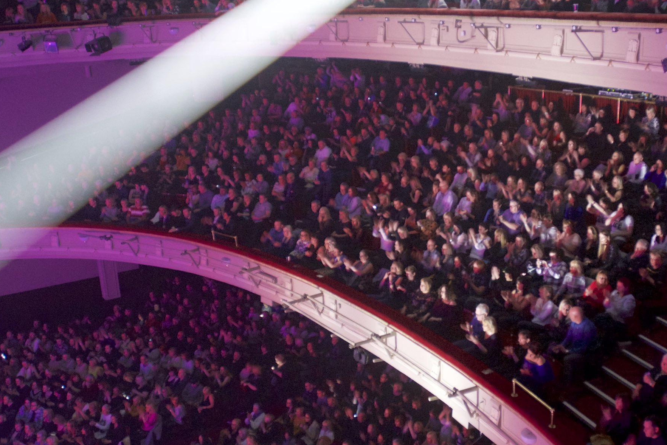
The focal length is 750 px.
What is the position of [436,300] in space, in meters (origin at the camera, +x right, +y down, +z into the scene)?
(1.21, 0.90, 8.52)

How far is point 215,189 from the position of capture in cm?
1415

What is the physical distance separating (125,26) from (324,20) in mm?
4172

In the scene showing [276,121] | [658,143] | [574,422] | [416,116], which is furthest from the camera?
[276,121]

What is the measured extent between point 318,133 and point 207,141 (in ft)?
11.2

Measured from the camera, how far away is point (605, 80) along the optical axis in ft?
24.2

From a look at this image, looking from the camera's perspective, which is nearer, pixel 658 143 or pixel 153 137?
pixel 658 143

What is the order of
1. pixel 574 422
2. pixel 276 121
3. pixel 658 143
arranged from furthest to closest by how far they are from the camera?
pixel 276 121
pixel 658 143
pixel 574 422

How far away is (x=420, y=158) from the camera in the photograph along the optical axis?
36.0 ft

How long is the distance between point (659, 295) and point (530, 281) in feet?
4.44

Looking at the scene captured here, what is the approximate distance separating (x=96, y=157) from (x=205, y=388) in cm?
589

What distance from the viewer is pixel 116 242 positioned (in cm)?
1479

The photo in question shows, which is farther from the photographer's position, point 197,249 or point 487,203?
point 197,249

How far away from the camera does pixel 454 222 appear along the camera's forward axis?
29.9ft

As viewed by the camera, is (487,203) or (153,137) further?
(153,137)

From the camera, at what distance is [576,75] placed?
7838mm

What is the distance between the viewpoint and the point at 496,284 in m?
8.02

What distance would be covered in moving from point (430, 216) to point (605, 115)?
3473mm

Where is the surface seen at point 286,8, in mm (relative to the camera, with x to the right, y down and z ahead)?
(-703, -3680, 13561)

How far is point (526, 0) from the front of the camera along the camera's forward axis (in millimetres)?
8792

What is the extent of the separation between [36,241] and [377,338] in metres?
8.81

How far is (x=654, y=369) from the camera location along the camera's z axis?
628 centimetres

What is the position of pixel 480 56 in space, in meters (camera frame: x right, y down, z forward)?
(1.89, -2.08, 9.38)
